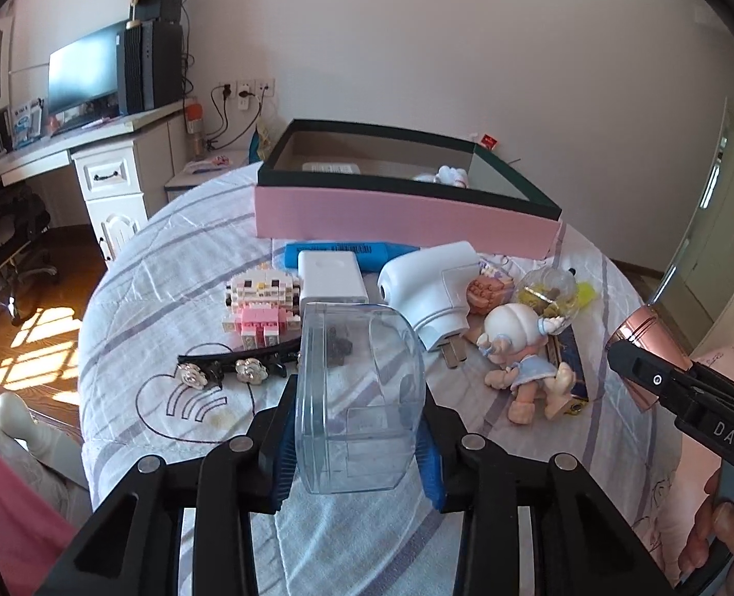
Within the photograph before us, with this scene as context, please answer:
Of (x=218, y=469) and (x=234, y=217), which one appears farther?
(x=234, y=217)

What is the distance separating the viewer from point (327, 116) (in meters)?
1.248

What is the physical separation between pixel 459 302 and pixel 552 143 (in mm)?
1788

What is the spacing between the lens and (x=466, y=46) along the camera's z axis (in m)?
1.061

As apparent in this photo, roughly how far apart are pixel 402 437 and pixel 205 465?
0.056 meters

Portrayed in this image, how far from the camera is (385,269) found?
177 mm

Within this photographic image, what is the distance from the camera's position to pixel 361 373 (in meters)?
0.086

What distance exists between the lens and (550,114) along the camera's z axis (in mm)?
1283

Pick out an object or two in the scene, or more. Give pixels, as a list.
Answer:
- clear plastic case [358,400]

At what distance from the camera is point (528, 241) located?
0.916 feet

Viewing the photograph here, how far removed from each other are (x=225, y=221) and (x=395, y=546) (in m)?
0.275

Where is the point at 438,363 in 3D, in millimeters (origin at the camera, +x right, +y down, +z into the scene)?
(41, 37, 176)

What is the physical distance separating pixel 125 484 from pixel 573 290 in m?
0.271

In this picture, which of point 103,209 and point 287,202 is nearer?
point 287,202

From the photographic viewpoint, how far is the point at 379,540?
0.098 meters

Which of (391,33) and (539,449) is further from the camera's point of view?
(391,33)

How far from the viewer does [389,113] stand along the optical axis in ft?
4.148

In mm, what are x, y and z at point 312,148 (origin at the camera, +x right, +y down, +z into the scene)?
(-77, -215, 415)
